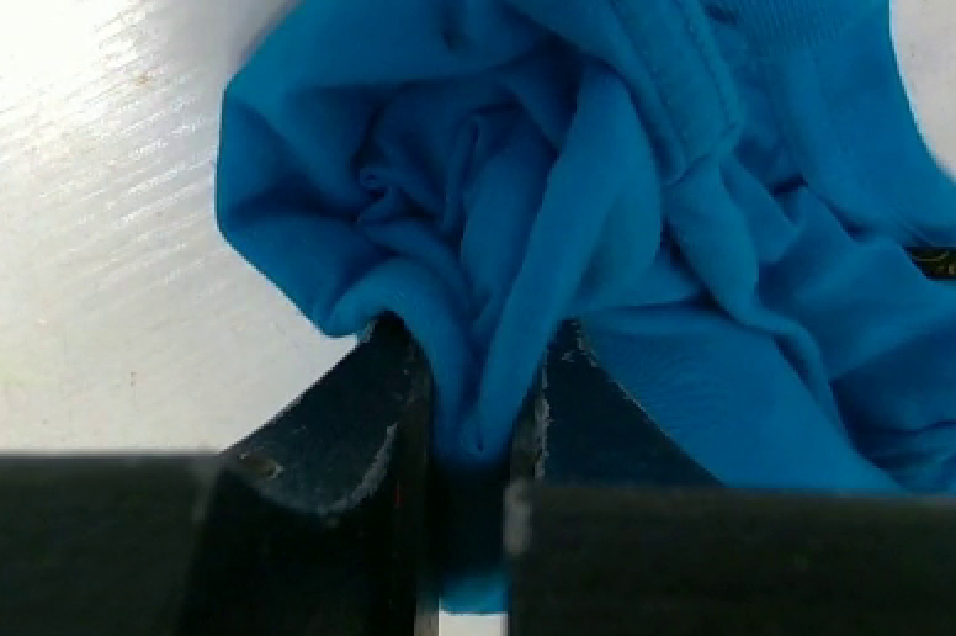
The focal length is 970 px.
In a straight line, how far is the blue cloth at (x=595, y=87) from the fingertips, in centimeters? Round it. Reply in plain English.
The Euclidean distance from the gripper fingertips to the blue cloth at (x=595, y=87) is 4 cm.
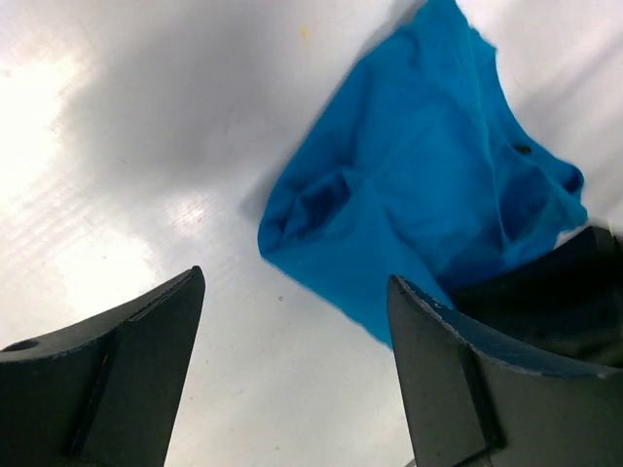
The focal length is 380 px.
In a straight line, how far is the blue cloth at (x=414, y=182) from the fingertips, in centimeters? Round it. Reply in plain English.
The Euclidean distance from the gripper fingertips to the blue cloth at (x=414, y=182) is 13 cm.
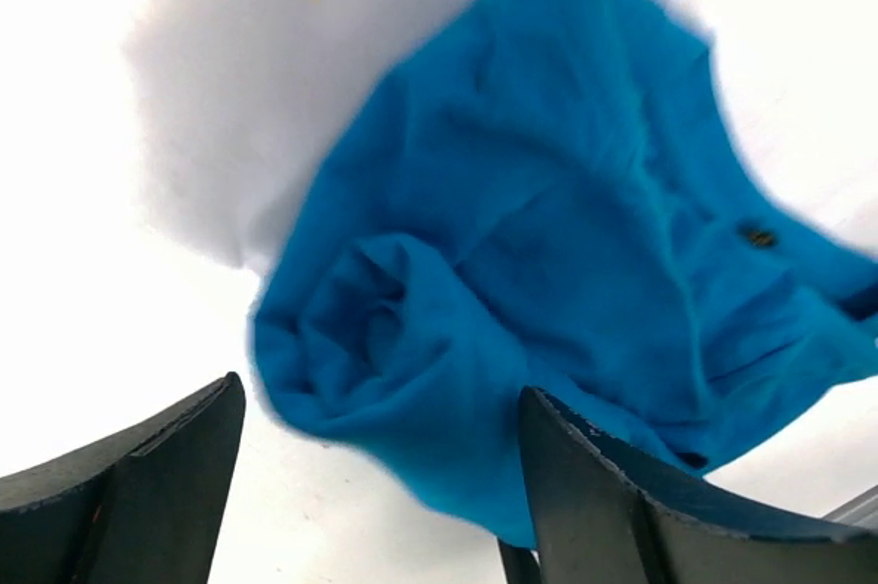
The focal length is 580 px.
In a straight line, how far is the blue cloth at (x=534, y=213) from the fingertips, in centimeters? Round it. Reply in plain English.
The Euclidean distance from the gripper fingertips to the blue cloth at (x=534, y=213) is 7 cm.
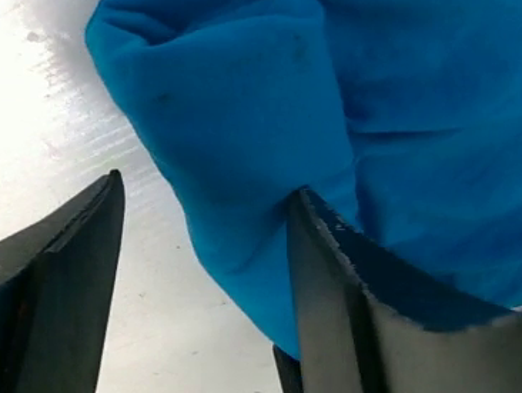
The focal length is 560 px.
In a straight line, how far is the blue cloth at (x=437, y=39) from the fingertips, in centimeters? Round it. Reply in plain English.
The Euclidean distance from the gripper fingertips to the blue cloth at (x=437, y=39) is 8 cm.
